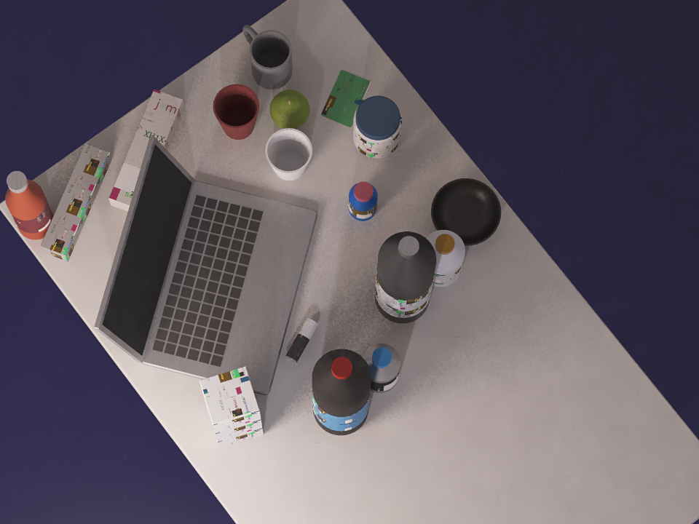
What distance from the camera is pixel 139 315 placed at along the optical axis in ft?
11.466

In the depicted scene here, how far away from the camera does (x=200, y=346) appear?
3543 millimetres

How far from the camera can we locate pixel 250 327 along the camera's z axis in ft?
11.656

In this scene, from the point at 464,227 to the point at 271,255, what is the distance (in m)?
0.312

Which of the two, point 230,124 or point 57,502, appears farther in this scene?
point 57,502

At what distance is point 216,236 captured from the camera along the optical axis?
141.32 inches

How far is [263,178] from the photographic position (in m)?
3.628

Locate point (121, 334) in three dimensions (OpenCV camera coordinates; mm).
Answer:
(-350, 111, 3442)

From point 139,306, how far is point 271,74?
1.426 feet

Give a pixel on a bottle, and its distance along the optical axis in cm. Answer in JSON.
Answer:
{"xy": [28, 206], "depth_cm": 344.6}

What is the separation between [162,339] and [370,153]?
45.0cm

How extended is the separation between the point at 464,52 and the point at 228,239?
1.222 metres

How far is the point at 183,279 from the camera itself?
357.2 cm

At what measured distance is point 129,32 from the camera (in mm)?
4663

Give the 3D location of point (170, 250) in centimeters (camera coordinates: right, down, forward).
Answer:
(-28.5, -1.8, 356.5)

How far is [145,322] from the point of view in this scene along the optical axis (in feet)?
11.559

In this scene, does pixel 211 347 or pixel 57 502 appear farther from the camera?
pixel 57 502
